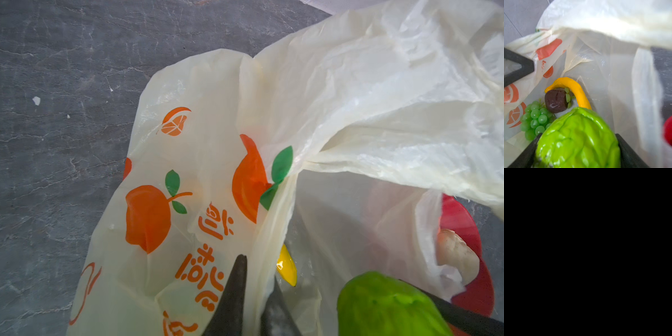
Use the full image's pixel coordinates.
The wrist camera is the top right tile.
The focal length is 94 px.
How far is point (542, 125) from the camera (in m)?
0.204
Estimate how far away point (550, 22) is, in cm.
11.1
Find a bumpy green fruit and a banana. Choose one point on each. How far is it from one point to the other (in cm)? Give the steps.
Bumpy green fruit: at (577, 138), depth ≈ 6.6 cm
Banana: at (579, 93), depth ≈ 23.5 cm
Offset in the image plane ≈ 1.4 cm
Depth offset = 23.5 - 6.6 = 16.9 cm
Straight-line distance = sqrt(offset in the image plane^2 + depth offset^2) = sqrt(1.4^2 + 16.9^2) = 17.0 cm
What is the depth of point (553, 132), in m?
0.070
